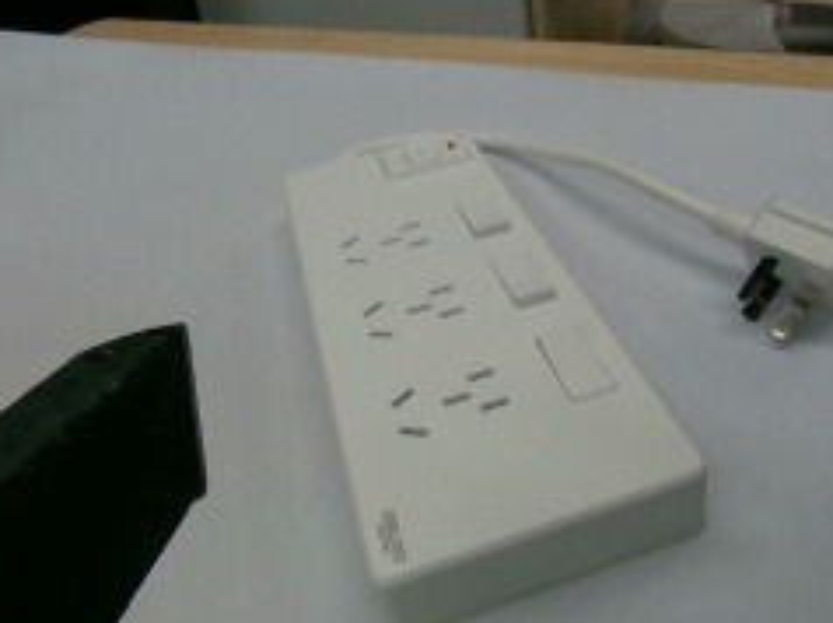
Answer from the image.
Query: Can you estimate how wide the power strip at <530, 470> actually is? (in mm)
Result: 83 mm
